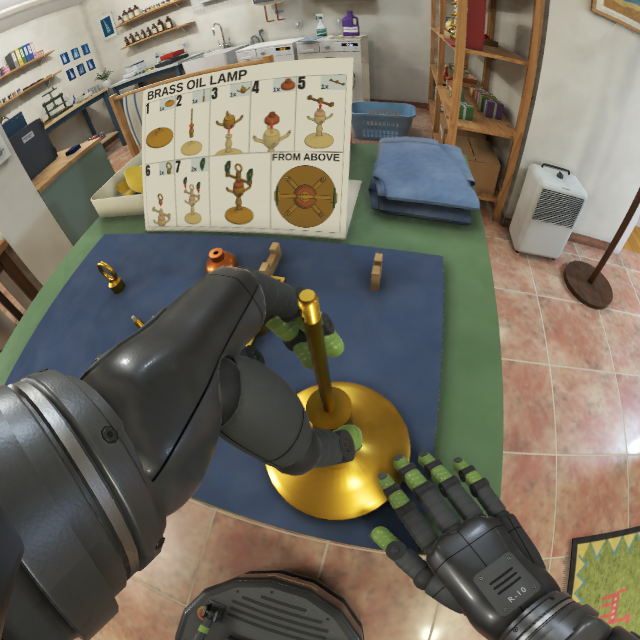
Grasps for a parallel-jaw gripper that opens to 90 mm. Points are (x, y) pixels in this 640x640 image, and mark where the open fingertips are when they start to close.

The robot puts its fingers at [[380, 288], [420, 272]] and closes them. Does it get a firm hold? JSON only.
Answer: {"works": false, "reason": "finger_hits_object"}

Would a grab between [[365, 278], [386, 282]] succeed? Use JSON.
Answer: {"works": true}

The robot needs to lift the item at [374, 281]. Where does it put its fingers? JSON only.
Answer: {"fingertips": [[364, 275], [387, 278]]}

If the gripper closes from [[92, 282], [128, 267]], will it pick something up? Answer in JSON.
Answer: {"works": true}

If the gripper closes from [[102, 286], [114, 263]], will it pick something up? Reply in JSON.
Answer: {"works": true}

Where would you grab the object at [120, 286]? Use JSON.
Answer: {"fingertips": [[105, 286], [112, 265]]}

